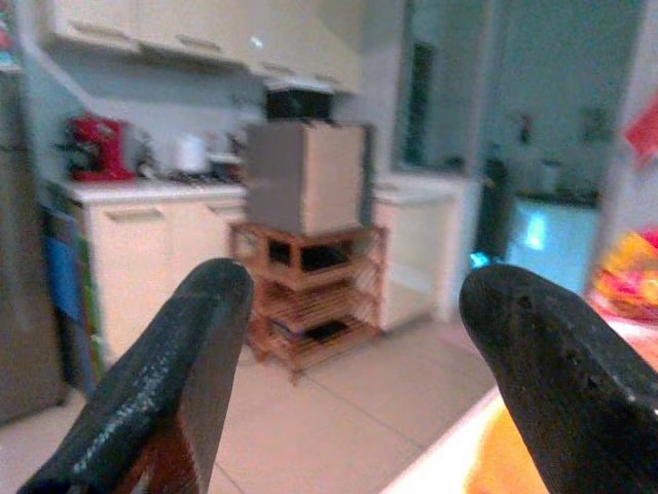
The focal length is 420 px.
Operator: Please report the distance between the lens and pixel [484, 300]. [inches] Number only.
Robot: 3.5
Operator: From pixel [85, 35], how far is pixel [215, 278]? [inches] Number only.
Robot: 62.1
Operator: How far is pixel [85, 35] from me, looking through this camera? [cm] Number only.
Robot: 131.2
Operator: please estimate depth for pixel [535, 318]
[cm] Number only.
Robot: 7.5
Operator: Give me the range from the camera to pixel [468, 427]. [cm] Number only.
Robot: 33.1
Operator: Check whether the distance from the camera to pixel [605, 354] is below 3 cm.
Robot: No
